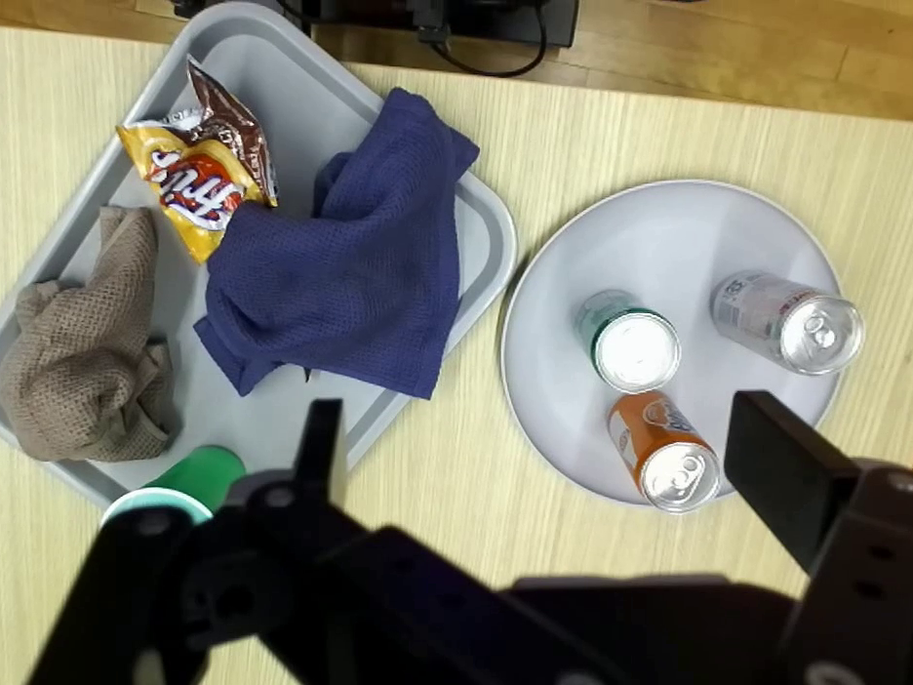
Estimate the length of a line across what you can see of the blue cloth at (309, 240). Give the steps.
Physical span: about 17.7 cm
Endpoints: (226, 230), (460, 258)
Apparent span = sqrt((460 - 226)^2 + (258 - 230)^2) = 236 px
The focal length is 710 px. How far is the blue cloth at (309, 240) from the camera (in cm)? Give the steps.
Distance = focal length * physical span / apparent span = 710 * 17.7 / 236 = 53.2 cm
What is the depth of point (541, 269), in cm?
55.6
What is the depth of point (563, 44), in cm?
111.5
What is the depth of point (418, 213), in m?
0.504
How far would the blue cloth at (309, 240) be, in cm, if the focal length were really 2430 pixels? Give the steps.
Distance = focal length * physical span / apparent span = 2430 * 17.7 / 236 = 182.2 cm
